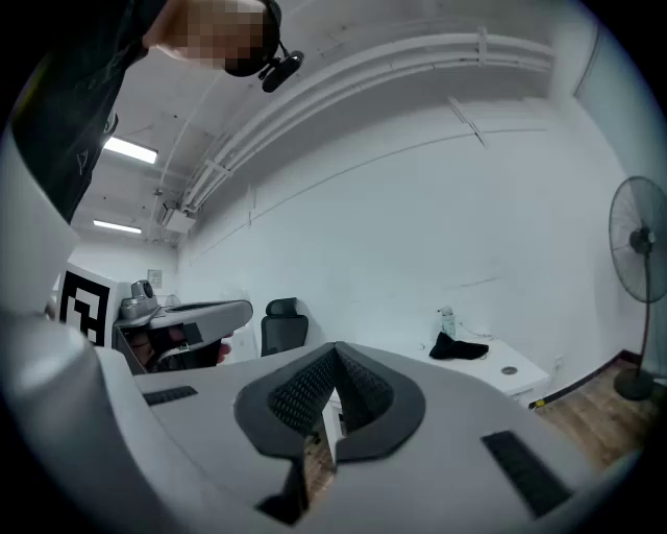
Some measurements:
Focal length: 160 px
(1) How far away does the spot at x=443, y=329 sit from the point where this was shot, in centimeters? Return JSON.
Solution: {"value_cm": 75.5}
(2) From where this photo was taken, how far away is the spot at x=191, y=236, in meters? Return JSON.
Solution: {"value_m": 3.454}
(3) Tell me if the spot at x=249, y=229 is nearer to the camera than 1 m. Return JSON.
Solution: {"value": false}
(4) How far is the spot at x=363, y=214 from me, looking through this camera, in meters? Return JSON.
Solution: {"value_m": 1.177}
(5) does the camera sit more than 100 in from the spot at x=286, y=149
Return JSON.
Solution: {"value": false}
